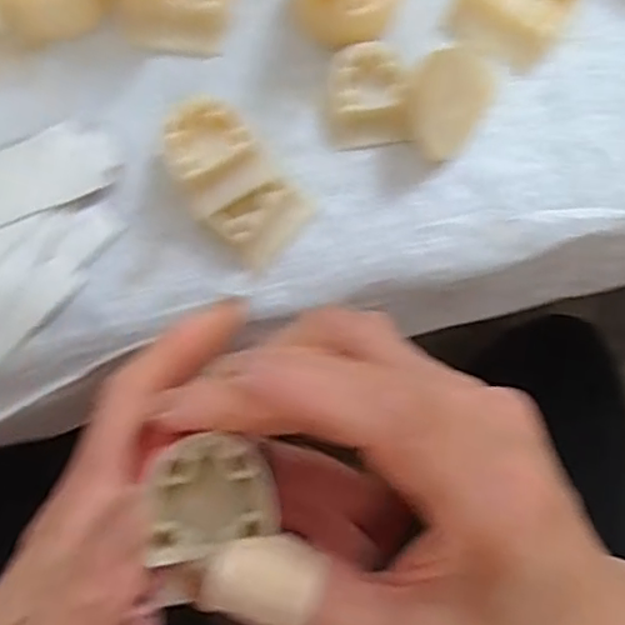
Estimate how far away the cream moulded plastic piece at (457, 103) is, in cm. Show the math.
Edges: (450, 45), (450, 160)
Actual size ≈ 4.7 cm
Size in the image = 160 − 45 = 115 px
Focal length ≈ 700 px
Depth = focal length × actual size / size in the image = 700 × 4.7 / 115 = 28.6 cm
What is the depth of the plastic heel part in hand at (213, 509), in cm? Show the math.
Edges: (201, 432), (201, 559)
Actual size ≈ 3.2 cm
Size in the image = 559 − 432 = 127 px
Depth = focal length × actual size / size in the image = 700 × 3.2 / 127 = 17.6 cm
